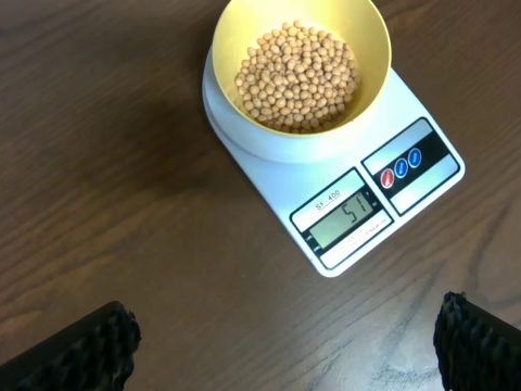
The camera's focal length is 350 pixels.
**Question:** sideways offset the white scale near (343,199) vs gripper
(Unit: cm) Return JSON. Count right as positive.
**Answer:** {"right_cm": 4.5}

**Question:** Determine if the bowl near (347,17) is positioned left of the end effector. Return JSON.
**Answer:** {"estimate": false}

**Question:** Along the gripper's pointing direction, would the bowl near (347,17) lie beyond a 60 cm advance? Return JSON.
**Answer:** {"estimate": false}

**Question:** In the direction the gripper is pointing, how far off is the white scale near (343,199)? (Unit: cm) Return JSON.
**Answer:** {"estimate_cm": 18.2}

